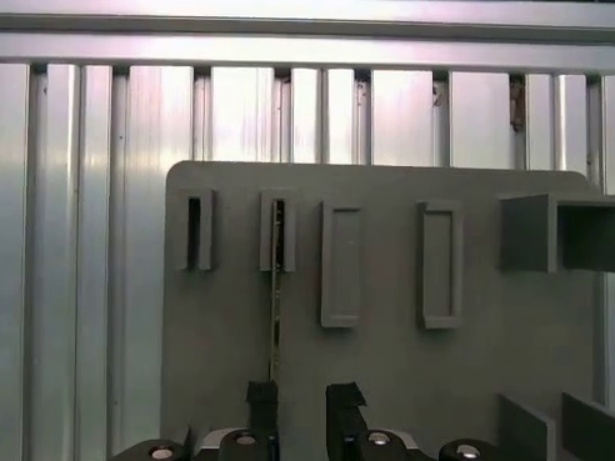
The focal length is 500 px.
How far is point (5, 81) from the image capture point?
227 millimetres

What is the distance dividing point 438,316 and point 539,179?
3.38 inches

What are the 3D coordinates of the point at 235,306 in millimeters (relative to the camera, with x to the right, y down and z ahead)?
(-34, 36, 232)

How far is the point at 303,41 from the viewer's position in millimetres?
244

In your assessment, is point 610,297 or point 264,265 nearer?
point 264,265

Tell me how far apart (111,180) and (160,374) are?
0.10 metres

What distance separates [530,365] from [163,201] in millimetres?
194

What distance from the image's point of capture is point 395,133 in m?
0.25

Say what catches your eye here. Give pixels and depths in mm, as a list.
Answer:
- grey holder plate (398, 381): 240 mm

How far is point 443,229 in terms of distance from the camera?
23.3 centimetres

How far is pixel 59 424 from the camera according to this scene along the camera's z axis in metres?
0.23

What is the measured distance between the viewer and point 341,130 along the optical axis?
246mm

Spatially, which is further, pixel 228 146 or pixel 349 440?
pixel 228 146

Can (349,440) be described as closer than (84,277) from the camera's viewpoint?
Yes

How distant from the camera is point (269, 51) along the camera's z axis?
242 millimetres

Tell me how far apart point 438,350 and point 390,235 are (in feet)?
0.20

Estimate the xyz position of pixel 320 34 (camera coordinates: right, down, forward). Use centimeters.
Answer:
(0.7, -10.2, 25.3)

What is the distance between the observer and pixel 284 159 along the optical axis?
0.24m
